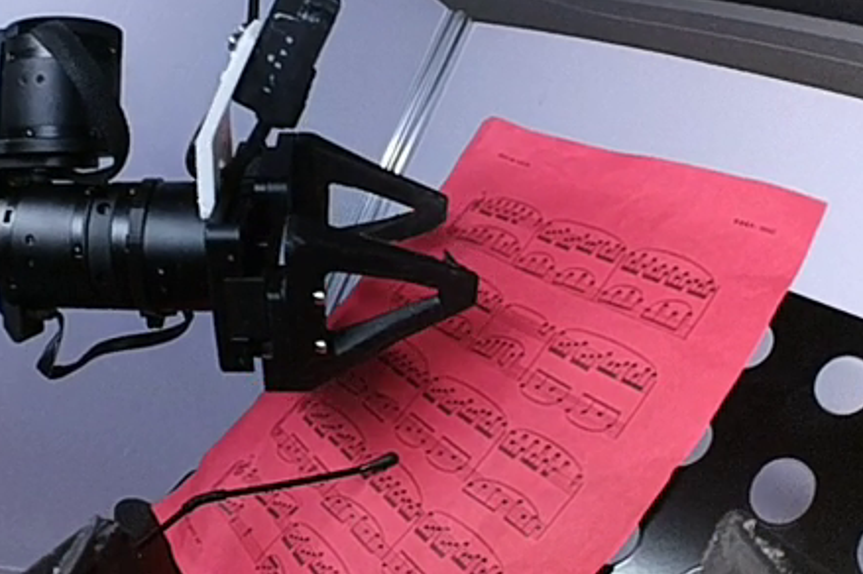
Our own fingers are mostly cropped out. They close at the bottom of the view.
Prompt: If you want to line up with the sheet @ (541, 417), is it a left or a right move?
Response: right

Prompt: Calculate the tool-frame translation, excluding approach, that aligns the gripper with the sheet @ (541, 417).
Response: right by 5.0 centimeters and down by 8.9 centimeters

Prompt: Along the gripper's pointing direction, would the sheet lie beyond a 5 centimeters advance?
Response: yes

